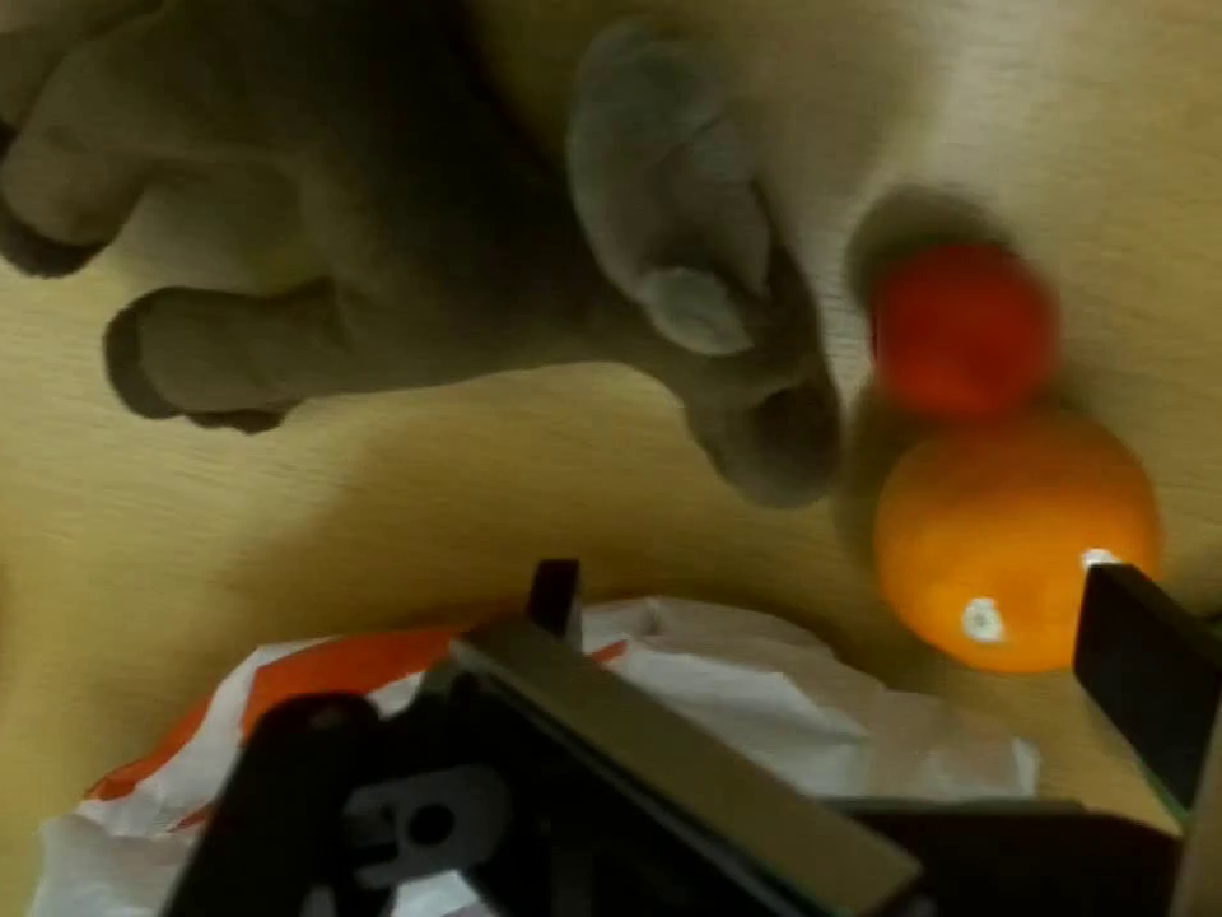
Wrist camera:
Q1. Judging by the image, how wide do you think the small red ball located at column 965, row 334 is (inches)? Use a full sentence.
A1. The small red ball located at column 965, row 334 measures 2 inches across.

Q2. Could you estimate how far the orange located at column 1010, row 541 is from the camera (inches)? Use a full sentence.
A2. From where the picture was taken, the orange located at column 1010, row 541 is about 9 inches away.

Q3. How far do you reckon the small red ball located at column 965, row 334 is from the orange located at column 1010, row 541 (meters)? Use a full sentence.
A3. A string stretched from the small red ball located at column 965, row 334 to the orange located at column 1010, row 541 would measure 0.05 meters.

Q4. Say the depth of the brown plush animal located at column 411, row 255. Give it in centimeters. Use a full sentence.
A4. From the lens, the brown plush animal located at column 411, row 255 is about 20 centimeters away.

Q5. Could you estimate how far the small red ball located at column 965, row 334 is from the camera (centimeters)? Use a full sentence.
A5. The small red ball located at column 965, row 334 sits 22 centimeters from the camera.

